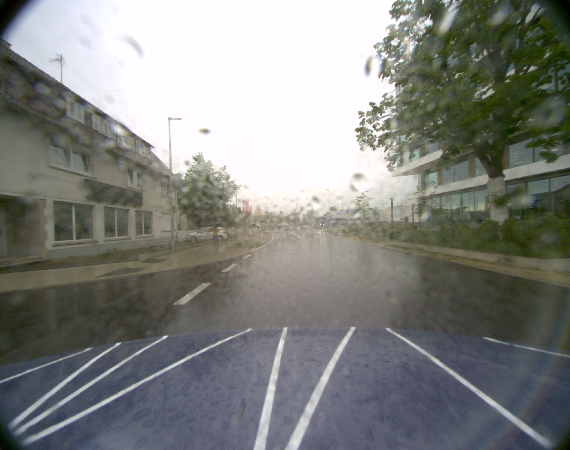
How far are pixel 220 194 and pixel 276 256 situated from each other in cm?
2016

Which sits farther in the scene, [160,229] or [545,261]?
[160,229]

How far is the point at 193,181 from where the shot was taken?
85.1ft

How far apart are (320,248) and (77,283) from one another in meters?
12.2

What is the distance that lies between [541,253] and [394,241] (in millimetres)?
8963

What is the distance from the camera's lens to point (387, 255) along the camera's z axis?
10156 millimetres

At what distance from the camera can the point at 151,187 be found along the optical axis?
16628 mm

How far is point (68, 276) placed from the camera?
7051mm

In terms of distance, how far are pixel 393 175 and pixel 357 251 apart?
3007 cm

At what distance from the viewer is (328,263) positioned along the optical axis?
340 inches

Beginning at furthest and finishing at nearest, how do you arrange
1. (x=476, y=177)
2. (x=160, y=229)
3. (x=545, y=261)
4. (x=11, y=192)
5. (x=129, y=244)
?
(x=476, y=177) > (x=160, y=229) > (x=129, y=244) > (x=11, y=192) > (x=545, y=261)

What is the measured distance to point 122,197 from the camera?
1316 centimetres

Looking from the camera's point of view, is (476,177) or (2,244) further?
(476,177)

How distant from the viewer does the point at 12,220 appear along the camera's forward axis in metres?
8.48

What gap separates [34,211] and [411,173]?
40962 millimetres

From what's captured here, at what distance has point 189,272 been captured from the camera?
7.88m

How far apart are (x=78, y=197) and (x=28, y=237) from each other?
272 cm

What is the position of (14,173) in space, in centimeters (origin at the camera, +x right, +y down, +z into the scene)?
(-1063, -212, 784)

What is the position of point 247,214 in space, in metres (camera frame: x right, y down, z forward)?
(-7.81, -2.55, 41.02)

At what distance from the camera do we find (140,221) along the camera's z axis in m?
17.3

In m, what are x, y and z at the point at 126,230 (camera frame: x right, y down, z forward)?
(-11.06, 0.25, 13.87)

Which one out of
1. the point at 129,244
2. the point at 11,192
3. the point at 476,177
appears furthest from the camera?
the point at 476,177
